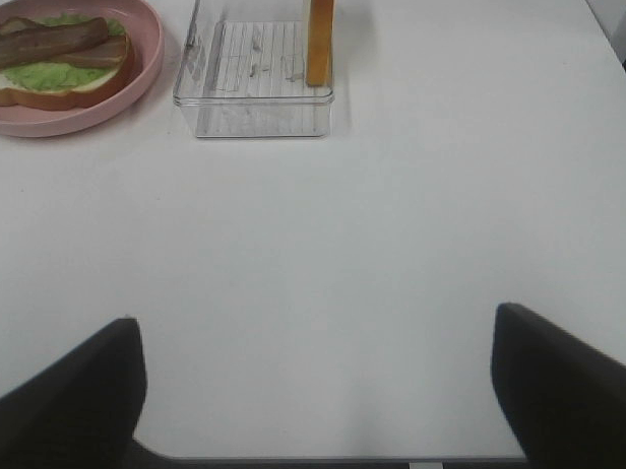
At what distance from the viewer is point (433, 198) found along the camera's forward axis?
1.341 ft

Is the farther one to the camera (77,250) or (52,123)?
(52,123)

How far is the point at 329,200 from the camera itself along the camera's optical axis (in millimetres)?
410

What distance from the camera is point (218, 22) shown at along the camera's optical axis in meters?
0.541

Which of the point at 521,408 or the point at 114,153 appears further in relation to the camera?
the point at 114,153

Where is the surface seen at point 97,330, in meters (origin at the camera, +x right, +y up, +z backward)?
(-0.147, -0.065, -0.350)

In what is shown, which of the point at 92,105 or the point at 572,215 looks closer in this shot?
the point at 572,215

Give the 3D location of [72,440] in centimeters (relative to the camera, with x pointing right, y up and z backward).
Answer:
(-4.1, -3.5, -9.0)

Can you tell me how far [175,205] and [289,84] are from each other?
0.169 m

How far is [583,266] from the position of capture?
372 millimetres

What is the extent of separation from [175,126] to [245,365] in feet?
0.773

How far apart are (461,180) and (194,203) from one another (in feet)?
0.720

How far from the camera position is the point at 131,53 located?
0.487 meters

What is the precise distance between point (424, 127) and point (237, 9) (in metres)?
0.260

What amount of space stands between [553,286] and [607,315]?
0.122 ft

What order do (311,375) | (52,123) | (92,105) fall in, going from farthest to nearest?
(92,105), (52,123), (311,375)

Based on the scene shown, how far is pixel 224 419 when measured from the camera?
31.9 cm

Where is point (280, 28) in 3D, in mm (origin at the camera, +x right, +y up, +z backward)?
(-34, 220, -538)

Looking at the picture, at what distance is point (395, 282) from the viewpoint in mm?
368

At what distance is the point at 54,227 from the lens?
0.400 metres

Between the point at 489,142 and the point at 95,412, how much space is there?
41.0 cm

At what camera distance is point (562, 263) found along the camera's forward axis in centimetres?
37.4

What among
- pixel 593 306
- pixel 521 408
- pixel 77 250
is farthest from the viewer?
pixel 77 250
